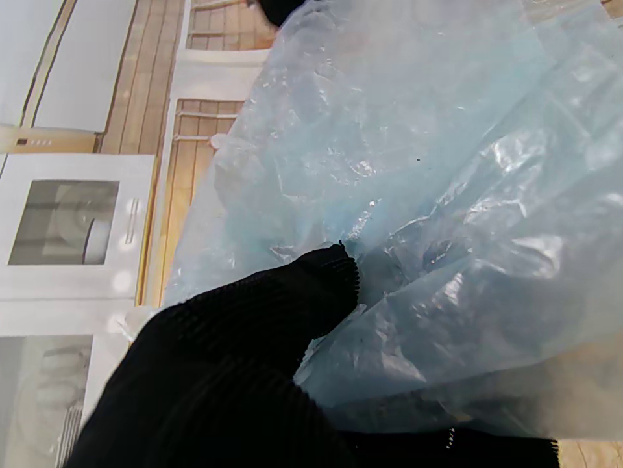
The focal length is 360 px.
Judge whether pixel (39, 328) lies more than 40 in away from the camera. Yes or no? no
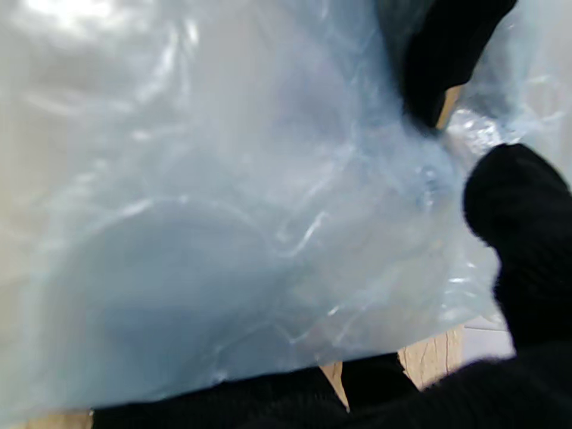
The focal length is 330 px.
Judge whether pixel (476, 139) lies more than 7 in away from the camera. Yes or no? no
